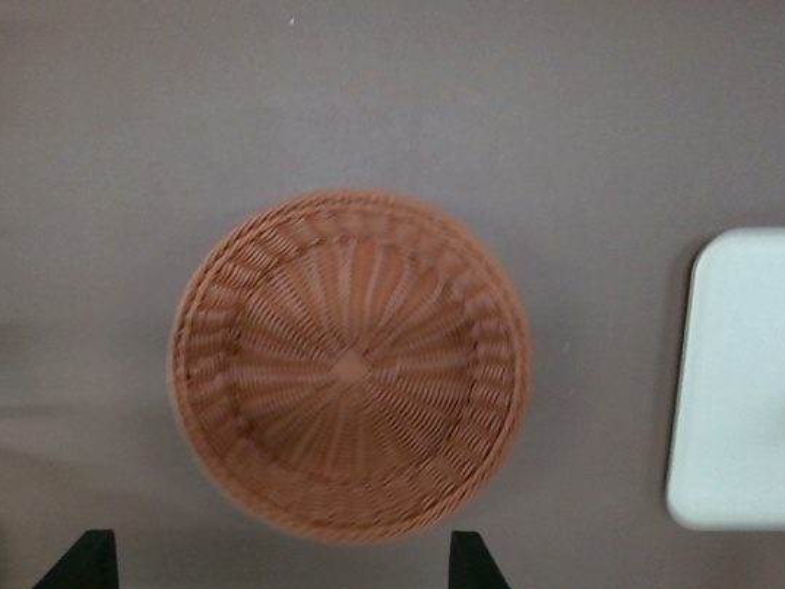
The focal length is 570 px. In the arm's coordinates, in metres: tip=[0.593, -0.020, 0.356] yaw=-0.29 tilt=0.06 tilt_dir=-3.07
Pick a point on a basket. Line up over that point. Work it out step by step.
Basket: at (348, 366)
Spot straight below the gripper: (336, 344)
Error right in the image: about 0.010 m
Error up in the image: about -0.020 m
Image right, in the arm's axes = (cos(yaw), sin(yaw)) = (cos(-0.29), sin(-0.29)) = (0.958, -0.286)
Image up, in the arm's axes = (-sin(yaw), cos(yaw)) = (0.286, 0.958)
Move = error right * image right + error up * image up = 0.010 * (0.958, -0.286) + (-0.020) * (0.286, 0.958) = (0.004, -0.022) m
New position = tip + move = (0.593, -0.020) + (0.004, -0.022) = (0.597, -0.042) m
Distance to move = sqrt(0.004^2 + (-0.022)^2) = 0.022 m
Lined up to begin with (within 0.02 m)? 0.022 >= 0.02, so no
